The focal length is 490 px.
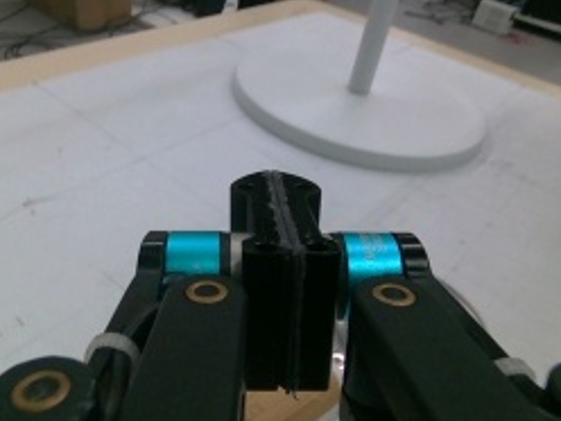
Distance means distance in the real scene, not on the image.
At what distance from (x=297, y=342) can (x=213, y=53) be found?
420 millimetres

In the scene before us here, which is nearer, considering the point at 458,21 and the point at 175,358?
the point at 175,358

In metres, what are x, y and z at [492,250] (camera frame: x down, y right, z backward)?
(0.023, 0.121, -0.300)

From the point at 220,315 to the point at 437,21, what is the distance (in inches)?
131.13

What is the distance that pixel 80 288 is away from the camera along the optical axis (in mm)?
216

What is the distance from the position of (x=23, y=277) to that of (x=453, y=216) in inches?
9.81

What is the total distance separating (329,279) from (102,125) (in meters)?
0.289

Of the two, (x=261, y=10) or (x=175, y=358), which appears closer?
(x=175, y=358)

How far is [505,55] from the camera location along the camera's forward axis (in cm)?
273.6

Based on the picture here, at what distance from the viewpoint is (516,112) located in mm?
475

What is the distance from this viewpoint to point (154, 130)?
0.332 metres

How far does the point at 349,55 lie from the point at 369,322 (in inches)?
18.10

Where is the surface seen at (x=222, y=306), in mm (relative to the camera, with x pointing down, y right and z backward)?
(12, -8, -63)

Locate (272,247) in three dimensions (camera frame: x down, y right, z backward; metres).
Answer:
(0.006, -0.001, -0.075)

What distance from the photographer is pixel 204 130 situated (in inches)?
13.57

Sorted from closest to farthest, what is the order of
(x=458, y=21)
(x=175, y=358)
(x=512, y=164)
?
(x=175, y=358), (x=512, y=164), (x=458, y=21)

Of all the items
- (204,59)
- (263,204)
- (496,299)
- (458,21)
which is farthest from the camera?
(458,21)

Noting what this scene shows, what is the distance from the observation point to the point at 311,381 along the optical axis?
0.079m

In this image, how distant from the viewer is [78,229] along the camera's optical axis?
9.61 inches

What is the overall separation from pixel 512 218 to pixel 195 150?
0.681 ft

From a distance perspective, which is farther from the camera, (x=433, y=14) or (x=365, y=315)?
(x=433, y=14)

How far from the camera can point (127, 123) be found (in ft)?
1.093

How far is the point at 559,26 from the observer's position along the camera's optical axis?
3165mm
